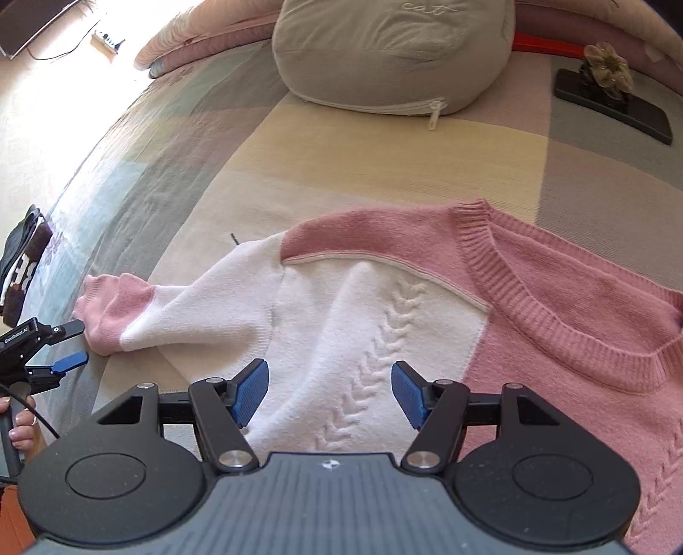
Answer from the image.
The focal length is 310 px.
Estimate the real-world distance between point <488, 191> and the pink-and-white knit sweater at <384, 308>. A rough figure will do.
13 cm
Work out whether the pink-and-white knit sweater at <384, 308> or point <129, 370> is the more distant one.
Point <129, 370>
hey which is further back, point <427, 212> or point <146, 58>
Point <146, 58>
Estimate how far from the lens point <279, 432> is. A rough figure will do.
19 cm
